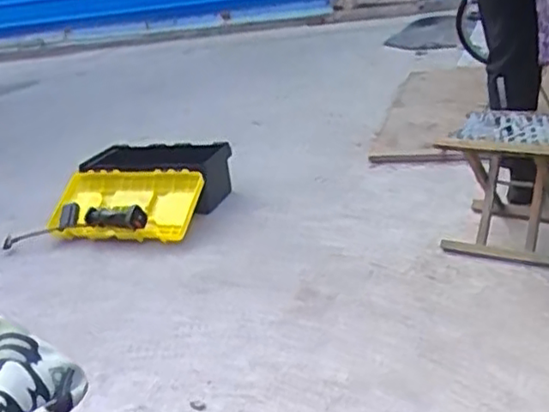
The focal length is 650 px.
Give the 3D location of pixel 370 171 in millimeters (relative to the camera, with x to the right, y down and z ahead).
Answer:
(306, -111, 2061)

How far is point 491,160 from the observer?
5.014 ft

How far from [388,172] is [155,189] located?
2.334 feet

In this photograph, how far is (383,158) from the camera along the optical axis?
2.03 m

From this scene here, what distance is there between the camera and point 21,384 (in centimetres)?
32.7

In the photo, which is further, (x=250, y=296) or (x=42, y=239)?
(x=42, y=239)

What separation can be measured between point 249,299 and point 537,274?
2.135 ft

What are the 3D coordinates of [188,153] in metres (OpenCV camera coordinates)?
(-0.273, -0.167, 2.075)

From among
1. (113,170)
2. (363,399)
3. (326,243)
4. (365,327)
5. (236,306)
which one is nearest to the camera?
(363,399)

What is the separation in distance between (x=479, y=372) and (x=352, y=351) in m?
0.25

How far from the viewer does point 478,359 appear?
1.19m

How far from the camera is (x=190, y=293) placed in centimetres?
157.3

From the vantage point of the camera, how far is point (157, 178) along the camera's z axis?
188.6 cm

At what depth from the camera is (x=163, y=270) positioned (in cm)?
166.8

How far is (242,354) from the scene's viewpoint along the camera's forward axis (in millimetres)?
1300

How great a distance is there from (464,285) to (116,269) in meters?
0.90

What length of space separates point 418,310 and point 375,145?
0.80m

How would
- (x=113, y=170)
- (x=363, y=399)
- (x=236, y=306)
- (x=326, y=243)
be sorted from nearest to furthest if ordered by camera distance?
(x=363, y=399) → (x=236, y=306) → (x=326, y=243) → (x=113, y=170)

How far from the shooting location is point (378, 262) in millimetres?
1577

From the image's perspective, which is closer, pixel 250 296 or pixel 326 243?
pixel 250 296

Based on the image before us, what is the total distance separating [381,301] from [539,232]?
0.55m

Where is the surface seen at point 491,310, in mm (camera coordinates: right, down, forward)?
(453, 217, 1332)

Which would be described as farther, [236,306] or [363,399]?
[236,306]
